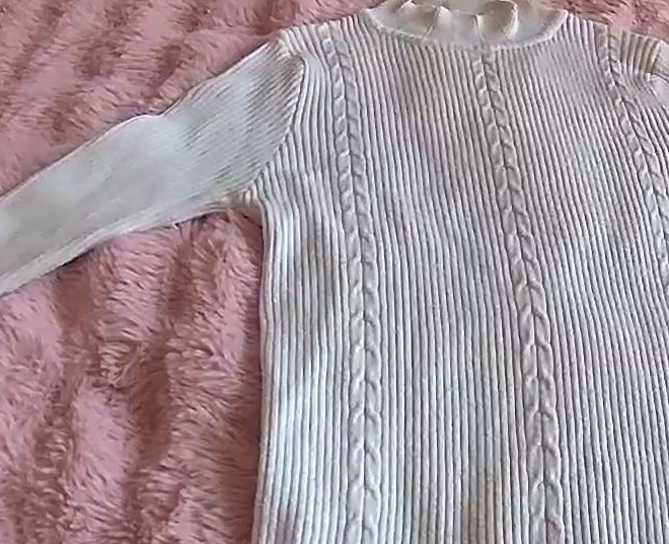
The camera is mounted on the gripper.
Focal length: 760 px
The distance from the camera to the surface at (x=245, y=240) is 17.9 inches.
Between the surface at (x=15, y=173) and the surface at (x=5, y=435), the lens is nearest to the surface at (x=5, y=435).
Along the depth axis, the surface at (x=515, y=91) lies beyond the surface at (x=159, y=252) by 3.2 inches.
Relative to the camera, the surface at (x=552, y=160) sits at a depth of 19.2 inches.
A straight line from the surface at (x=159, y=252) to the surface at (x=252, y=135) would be 4.6 inches long.
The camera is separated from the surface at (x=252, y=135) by 20.5 inches.
